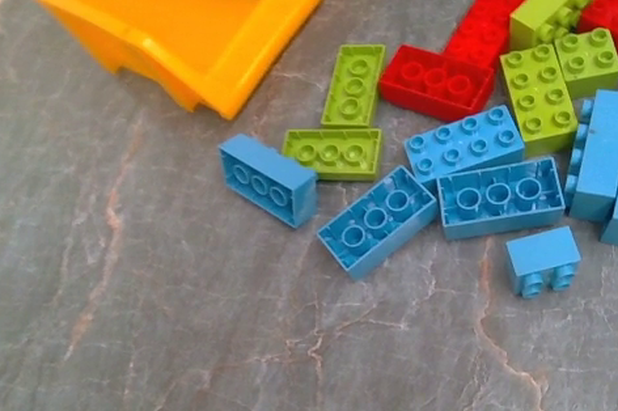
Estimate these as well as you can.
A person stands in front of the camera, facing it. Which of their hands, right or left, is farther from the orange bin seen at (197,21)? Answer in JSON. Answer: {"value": "left"}
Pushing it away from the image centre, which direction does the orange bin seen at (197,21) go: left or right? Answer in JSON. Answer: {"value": "left"}
